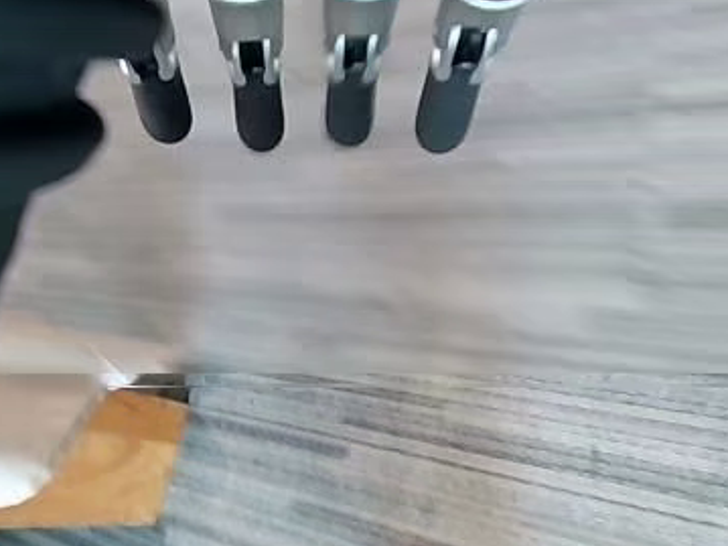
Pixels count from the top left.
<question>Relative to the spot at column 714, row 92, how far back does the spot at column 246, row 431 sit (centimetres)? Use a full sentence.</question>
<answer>Subtracting the depth of the spot at column 714, row 92 from that of the spot at column 246, row 431 gives 19.2 centimetres.</answer>
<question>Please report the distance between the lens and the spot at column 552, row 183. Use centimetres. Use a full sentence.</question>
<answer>The spot at column 552, row 183 is at a depth of 58.4 centimetres.</answer>
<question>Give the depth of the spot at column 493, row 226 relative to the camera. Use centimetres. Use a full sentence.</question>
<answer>Along the camera's viewing axis, the spot at column 493, row 226 is 61.6 centimetres out.</answer>
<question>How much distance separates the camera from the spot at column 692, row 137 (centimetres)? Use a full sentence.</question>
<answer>The photo places the spot at column 692, row 137 at a depth of 53.3 centimetres.</answer>
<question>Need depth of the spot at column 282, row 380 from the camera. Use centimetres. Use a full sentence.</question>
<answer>The spot at column 282, row 380 lies at roughly 71.4 centimetres from the camera.</answer>
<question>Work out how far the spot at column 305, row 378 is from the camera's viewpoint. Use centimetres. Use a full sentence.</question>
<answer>The depth of the spot at column 305, row 378 is 70.6 centimetres.</answer>
